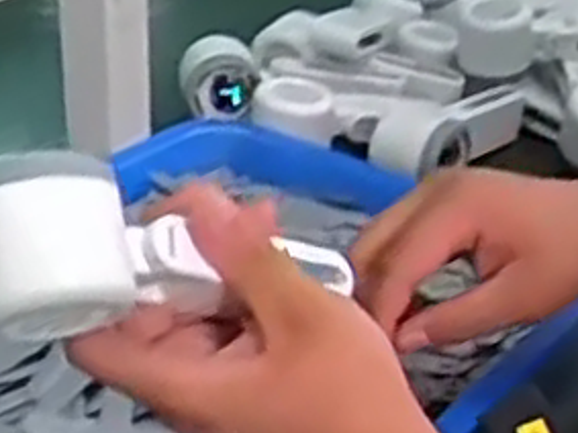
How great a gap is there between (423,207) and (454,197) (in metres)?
0.01

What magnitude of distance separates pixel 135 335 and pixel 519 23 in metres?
0.59

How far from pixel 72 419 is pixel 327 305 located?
0.18 metres

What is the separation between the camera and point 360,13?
1145 mm

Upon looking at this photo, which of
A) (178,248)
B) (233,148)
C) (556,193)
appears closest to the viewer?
(178,248)

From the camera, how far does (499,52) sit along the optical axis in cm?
104.7

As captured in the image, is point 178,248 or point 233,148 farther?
point 233,148

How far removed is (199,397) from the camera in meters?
0.51

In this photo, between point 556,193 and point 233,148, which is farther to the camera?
point 233,148

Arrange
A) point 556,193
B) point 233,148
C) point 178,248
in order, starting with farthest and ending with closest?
point 233,148, point 556,193, point 178,248

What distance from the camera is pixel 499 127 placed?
3.403 feet

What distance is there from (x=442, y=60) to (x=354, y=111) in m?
0.13

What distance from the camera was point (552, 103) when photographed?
1013mm

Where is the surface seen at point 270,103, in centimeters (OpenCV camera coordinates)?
(-1.2, -7.9, 94.7)

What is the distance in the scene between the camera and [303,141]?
3.051 ft

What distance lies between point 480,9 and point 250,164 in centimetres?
24.5

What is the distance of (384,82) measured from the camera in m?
1.03

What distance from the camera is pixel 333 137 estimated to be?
0.97m

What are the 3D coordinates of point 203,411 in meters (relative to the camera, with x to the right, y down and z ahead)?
(-0.033, 0.075, 0.509)

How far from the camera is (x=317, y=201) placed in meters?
0.90

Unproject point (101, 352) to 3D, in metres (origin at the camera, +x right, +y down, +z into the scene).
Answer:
(-0.072, 0.052, 0.512)
